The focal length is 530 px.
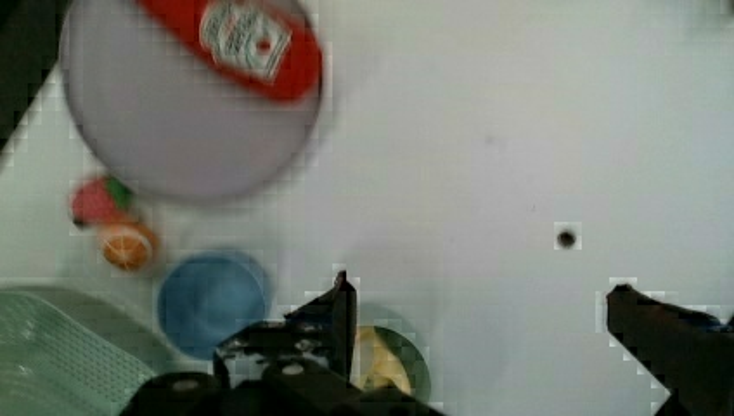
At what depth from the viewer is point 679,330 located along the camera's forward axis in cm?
13.3

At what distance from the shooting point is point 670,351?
13.9 cm

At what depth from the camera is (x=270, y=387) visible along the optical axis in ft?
0.317
